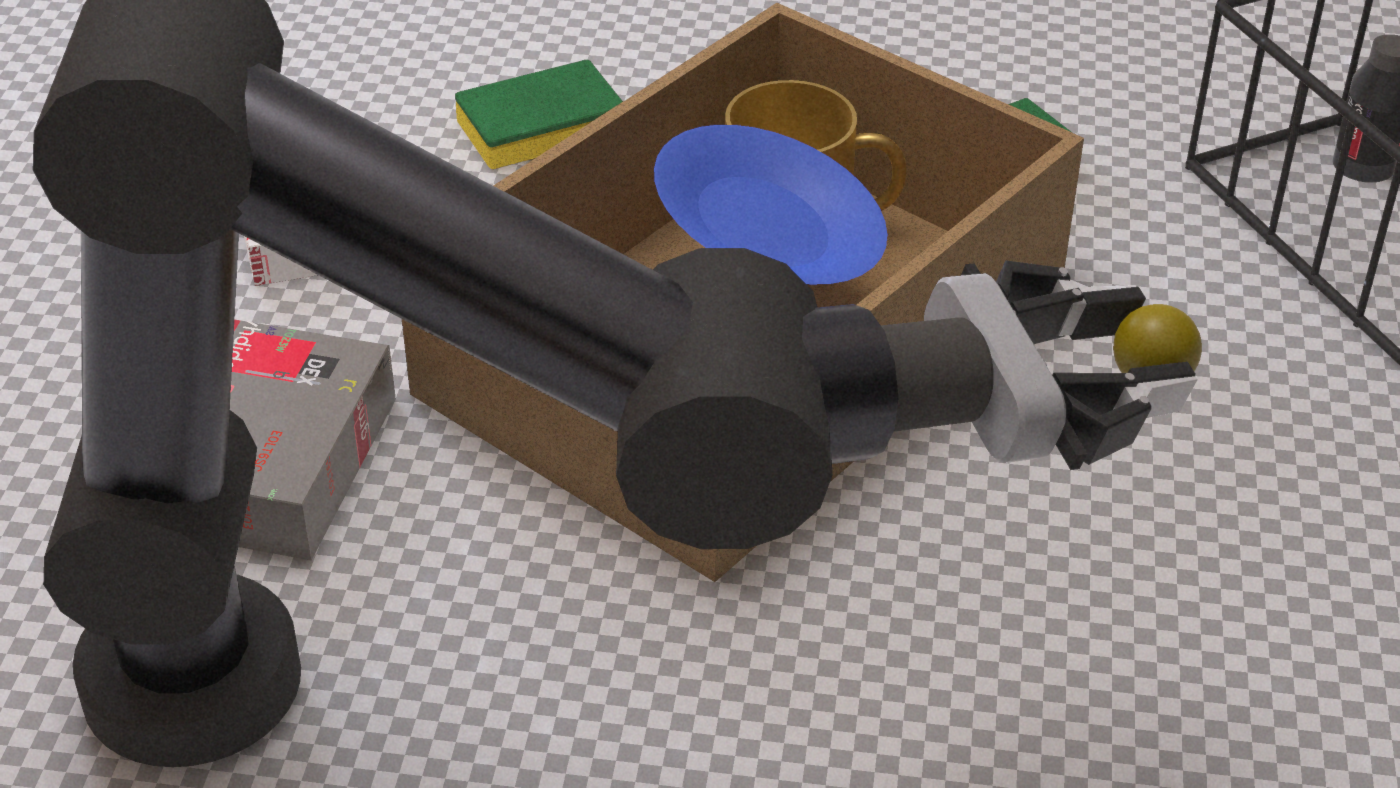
Work out how far the bottle @ (1378,107) is from the camera's viewpoint. Tell me briefly.
Answer:
Looking through the camera, the bottle @ (1378,107) is about 1.55 m away.
Taking depth into account, what's the distance between the plate @ (771,201) and the bottle @ (1378,107)? Tell me briefly.
Answer:
Between the plate @ (771,201) and the bottle @ (1378,107), the distance is 0.47 m.
Calculate the distance from the ball @ (1156,338) to the sponge @ (532,111). Tell me briefly.
Answer:
The sponge @ (532,111) lies at a distance from the ball @ (1156,338) of about 0.69 m.
